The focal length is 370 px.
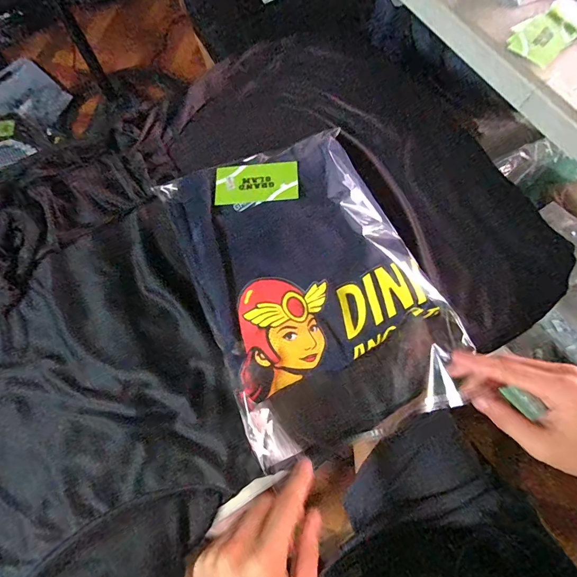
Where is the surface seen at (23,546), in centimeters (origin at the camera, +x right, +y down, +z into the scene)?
(-23.0, 22.4, 31.8)

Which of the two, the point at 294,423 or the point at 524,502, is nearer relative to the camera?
the point at 294,423

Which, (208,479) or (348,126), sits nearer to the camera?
(208,479)

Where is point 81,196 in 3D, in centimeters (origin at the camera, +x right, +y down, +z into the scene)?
(-24.4, -10.8, 43.2)

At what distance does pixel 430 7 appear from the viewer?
501 millimetres

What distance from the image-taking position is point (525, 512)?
1.429 ft

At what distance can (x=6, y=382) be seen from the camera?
370 mm

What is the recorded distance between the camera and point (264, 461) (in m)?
0.320

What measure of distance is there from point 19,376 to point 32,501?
0.392ft

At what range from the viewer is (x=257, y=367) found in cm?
32.5

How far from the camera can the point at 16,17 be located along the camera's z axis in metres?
1.513

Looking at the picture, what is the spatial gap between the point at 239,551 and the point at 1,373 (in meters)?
0.299

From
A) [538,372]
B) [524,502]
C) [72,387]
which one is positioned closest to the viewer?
[538,372]

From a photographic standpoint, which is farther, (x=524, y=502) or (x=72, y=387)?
(x=524, y=502)

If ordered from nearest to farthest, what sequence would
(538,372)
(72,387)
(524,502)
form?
(538,372)
(72,387)
(524,502)

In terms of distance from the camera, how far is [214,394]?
1.183 ft

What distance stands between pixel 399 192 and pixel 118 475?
42.9 cm

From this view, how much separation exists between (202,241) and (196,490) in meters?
0.243

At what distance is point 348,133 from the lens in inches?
18.93

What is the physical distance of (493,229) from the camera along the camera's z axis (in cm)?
44.2

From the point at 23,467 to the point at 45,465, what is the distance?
20 mm

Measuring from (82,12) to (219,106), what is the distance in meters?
1.531

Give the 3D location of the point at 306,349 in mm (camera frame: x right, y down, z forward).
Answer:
(17, 56, 339)
